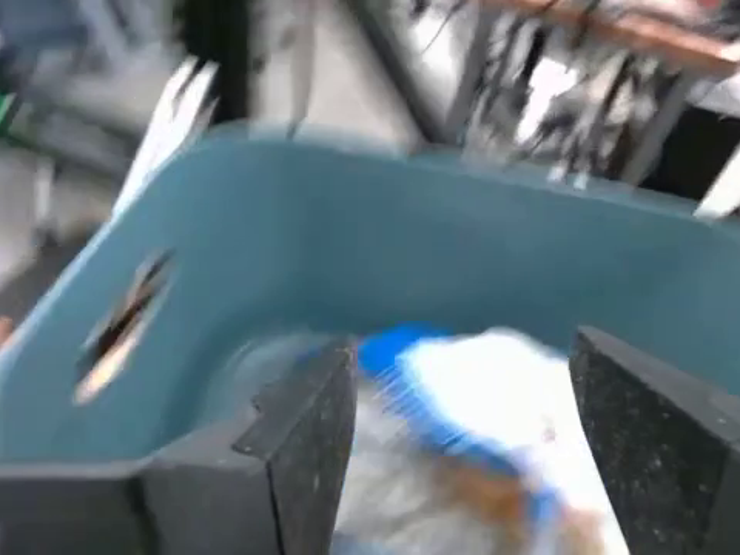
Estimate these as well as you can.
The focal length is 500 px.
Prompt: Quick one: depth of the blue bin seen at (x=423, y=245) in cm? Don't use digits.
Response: Twenty-four centimetres

